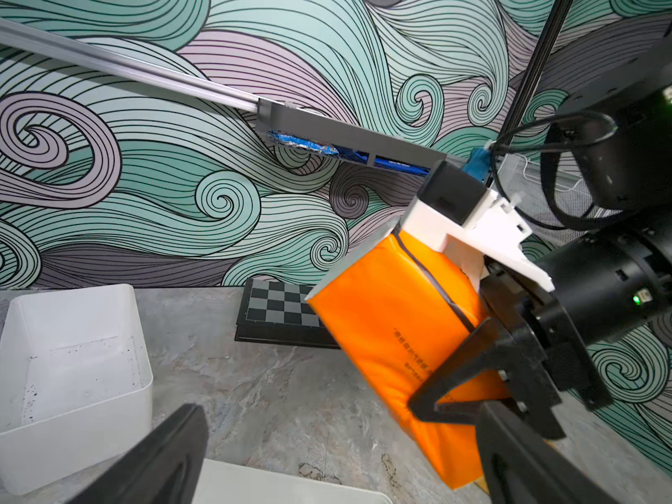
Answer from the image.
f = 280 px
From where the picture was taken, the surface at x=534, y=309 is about 15.2 cm away.
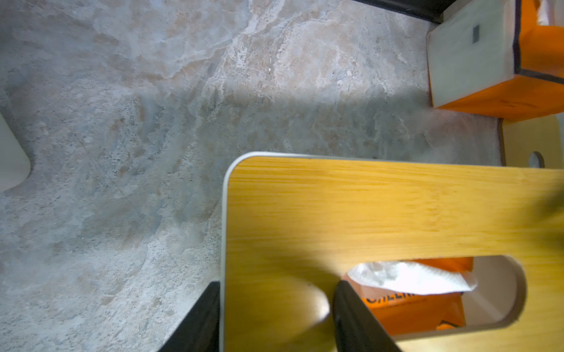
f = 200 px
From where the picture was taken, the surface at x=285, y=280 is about 8.4 cm away.
